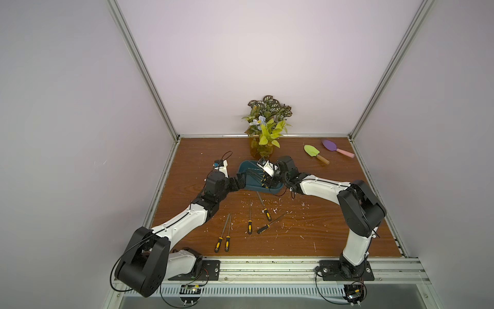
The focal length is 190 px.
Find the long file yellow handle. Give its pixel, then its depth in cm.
(218, 247), 80.0 cm
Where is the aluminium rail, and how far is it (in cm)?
(268, 272), 76.4 cm
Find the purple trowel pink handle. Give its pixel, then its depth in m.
(327, 144), 1.189 m
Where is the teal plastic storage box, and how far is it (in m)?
(253, 174), 1.042 m
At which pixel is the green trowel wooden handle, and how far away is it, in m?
(311, 150), 1.166 m
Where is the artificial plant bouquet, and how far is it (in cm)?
(267, 117), 105.8 cm
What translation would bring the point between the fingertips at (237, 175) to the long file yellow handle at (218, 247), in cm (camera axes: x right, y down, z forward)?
-7.6, 29.9, -7.6
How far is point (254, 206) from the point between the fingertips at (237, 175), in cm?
18.7
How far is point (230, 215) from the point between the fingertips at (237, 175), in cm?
19.8
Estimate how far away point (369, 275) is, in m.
0.740
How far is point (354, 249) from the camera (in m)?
0.595
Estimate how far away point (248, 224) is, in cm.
86.5
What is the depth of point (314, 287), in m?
0.718
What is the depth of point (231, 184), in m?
0.778
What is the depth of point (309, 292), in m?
0.712
